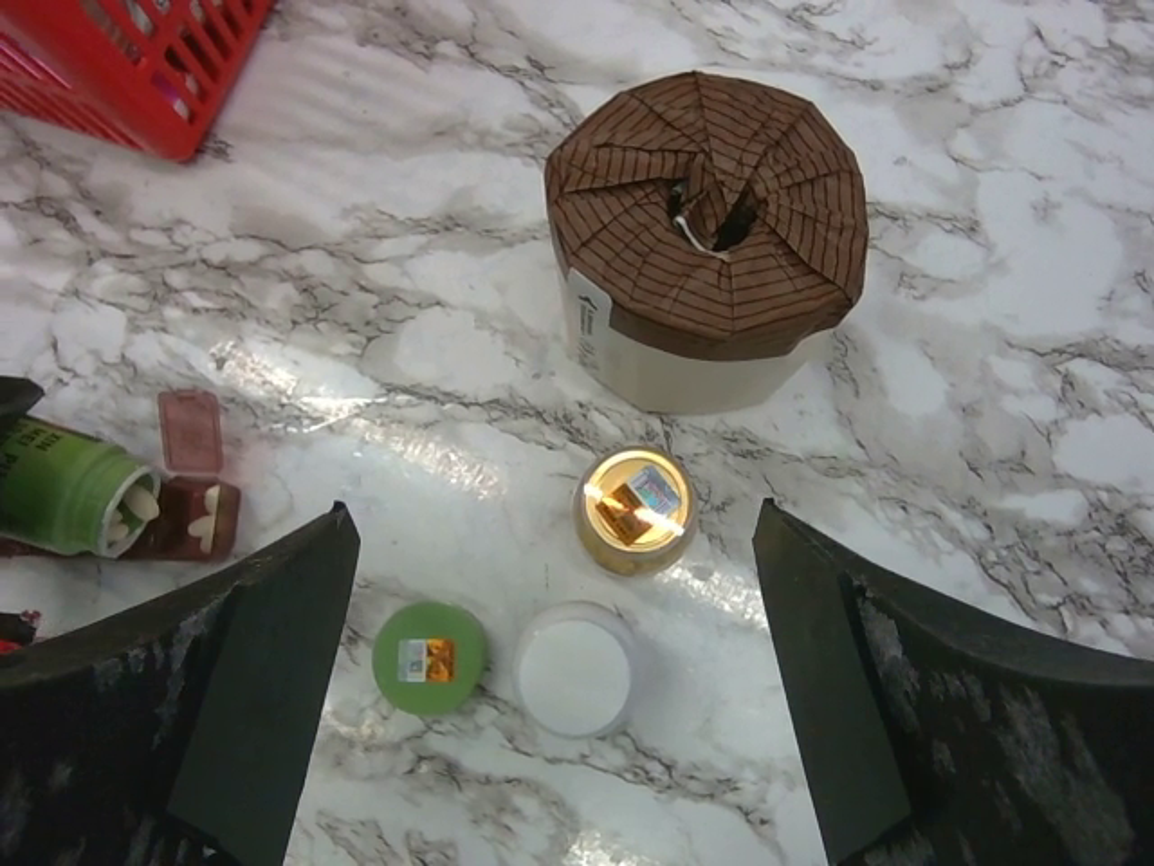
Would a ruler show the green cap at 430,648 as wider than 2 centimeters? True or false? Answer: true
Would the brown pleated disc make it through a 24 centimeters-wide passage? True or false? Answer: true
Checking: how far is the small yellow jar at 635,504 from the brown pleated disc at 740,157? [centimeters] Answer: Roughly 12.8 centimeters.
